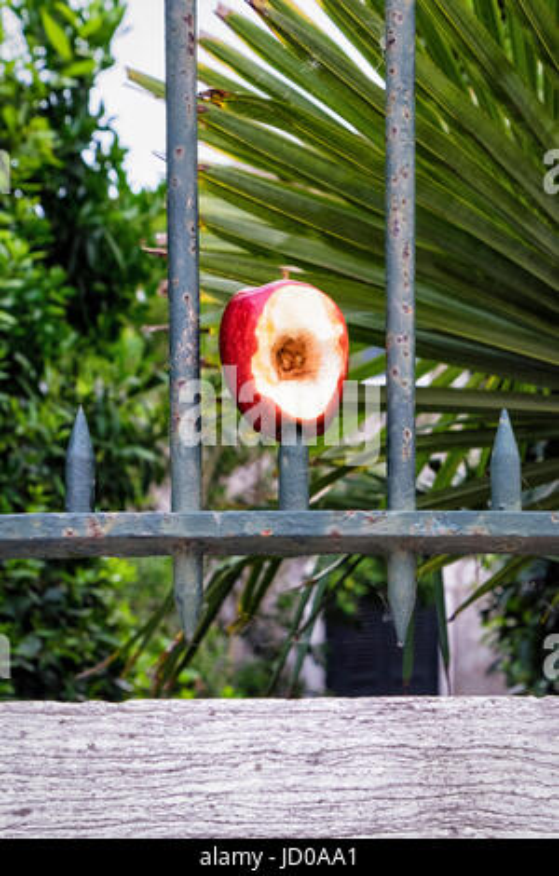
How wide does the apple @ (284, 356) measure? About 3.0 inches.
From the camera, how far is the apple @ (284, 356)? 35.8 inches, roughly.
